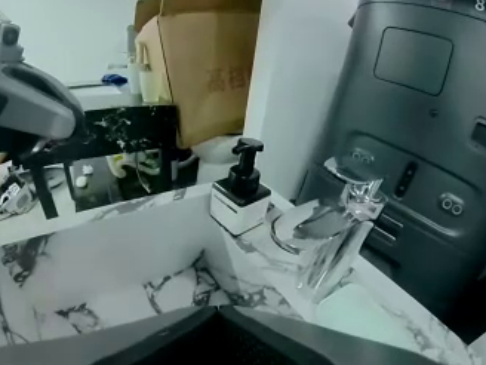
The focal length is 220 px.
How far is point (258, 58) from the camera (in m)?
0.634
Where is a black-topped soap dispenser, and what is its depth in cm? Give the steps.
Position in the image: (239, 198)
Edge pixels: (240, 138), (240, 233)
Apparent size = 233 − 138 = 95 px
Physical size ≈ 13.5 cm
Depth = focal length × physical size / apparent size = 220 × 13.5 / 95 = 31.3 cm
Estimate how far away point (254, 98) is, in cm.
69.7
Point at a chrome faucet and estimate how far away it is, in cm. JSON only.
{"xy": [344, 235], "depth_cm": 20.1}
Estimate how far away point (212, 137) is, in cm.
89.1
